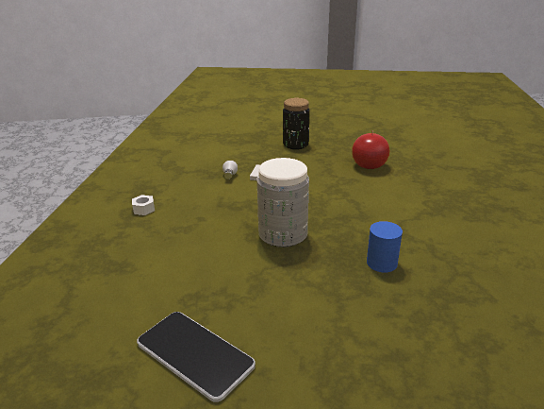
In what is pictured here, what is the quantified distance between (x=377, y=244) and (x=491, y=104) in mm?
943

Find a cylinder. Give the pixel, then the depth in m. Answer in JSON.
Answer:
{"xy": [384, 247], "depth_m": 0.702}

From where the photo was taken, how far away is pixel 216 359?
573mm

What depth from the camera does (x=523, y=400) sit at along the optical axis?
0.525m

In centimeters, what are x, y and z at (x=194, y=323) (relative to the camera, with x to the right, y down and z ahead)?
(-10.3, 15.8, 62.7)

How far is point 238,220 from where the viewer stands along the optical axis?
33.97 inches

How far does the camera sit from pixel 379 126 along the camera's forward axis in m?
1.267

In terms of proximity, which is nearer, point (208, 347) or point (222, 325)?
point (208, 347)

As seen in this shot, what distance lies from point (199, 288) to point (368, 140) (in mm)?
506

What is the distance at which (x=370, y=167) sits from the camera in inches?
40.00

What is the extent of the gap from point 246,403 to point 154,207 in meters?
0.467

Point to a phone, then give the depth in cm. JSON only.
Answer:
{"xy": [197, 355], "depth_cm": 57.9}

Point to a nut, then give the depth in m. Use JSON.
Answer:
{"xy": [142, 205], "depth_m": 0.875}

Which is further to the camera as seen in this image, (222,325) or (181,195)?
(181,195)

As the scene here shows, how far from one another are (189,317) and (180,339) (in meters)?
0.048

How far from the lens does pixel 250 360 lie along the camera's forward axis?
57.1cm

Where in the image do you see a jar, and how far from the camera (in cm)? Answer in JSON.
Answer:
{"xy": [296, 123], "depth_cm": 109.7}

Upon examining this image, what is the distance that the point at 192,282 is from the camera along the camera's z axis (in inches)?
28.03

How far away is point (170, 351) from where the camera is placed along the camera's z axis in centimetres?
58.5

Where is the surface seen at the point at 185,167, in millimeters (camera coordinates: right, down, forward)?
(-195, -83, 1059)
